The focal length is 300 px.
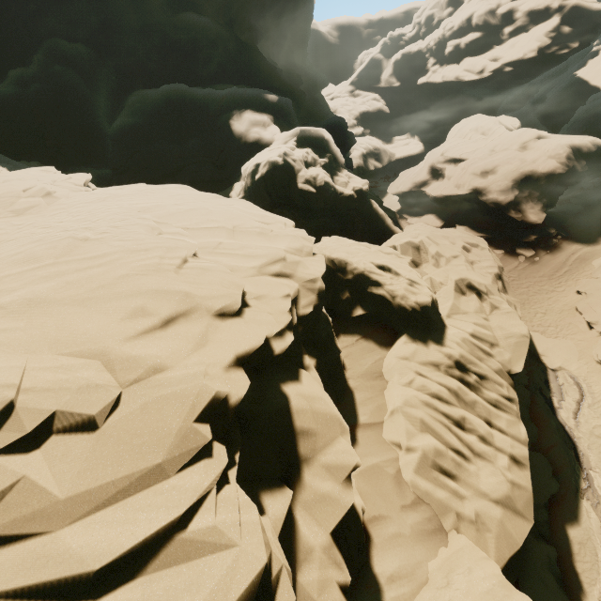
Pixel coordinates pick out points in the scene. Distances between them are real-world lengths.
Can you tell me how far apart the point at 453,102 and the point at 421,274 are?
1840 inches

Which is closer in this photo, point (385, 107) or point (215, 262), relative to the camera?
point (215, 262)

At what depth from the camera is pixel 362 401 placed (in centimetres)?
1041

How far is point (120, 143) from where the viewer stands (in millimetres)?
23797

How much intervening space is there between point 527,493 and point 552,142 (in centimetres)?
2987

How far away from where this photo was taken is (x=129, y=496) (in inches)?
164

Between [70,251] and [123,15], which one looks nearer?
[70,251]

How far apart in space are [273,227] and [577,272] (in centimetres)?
2215

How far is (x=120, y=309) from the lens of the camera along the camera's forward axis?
6145 millimetres

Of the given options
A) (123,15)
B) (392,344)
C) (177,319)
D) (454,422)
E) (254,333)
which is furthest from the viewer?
(123,15)

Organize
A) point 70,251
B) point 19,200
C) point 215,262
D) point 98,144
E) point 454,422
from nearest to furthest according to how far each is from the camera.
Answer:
point 70,251, point 215,262, point 454,422, point 19,200, point 98,144

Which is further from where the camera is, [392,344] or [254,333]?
[392,344]

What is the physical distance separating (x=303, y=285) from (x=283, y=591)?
765 centimetres

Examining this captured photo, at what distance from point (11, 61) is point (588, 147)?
1924 inches

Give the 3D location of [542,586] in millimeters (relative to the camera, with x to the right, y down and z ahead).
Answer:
(7355, 8698, 9141)

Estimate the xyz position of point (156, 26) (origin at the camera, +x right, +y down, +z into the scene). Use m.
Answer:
(-13.90, -26.39, 28.97)

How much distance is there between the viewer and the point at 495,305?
14484 mm

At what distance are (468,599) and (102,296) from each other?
10260 millimetres

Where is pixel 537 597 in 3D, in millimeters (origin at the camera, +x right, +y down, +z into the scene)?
(7040, 8824, 8922)

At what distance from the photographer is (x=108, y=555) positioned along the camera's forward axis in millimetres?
3668

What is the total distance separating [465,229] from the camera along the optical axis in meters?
26.3

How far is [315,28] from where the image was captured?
68.8 meters

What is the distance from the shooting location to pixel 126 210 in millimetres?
11414
